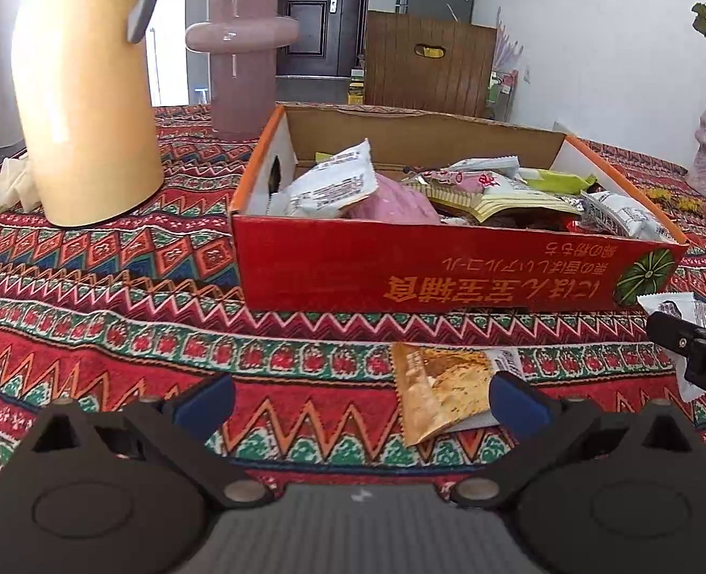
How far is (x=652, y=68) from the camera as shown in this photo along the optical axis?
77.3 centimetres

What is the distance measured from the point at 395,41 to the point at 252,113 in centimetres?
78.3

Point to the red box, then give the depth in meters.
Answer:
(422, 271), 0.224 meters

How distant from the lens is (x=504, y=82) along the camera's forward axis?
179.2cm

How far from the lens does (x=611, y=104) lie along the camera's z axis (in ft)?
3.329

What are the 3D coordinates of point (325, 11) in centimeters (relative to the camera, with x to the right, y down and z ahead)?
(-34.0, -314.7, 377.6)

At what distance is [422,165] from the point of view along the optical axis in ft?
1.366

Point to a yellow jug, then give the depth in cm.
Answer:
(86, 97), 24.5 cm

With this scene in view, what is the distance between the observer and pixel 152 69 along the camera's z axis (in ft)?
7.317

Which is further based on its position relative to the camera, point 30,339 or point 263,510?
point 30,339

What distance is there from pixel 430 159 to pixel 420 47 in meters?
0.836

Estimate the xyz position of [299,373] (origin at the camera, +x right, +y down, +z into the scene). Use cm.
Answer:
(-2.9, 4.7, 21.1)

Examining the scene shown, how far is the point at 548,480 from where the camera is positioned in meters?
0.057

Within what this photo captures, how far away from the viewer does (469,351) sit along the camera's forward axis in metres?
0.209

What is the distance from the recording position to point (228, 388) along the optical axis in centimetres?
12.5

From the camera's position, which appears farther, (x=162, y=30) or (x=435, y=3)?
(x=435, y=3)

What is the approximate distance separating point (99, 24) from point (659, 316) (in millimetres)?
442

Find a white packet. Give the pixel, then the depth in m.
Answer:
(680, 308), 0.180 m

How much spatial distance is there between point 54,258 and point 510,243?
35.1 cm

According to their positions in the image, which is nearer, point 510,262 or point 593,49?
point 510,262
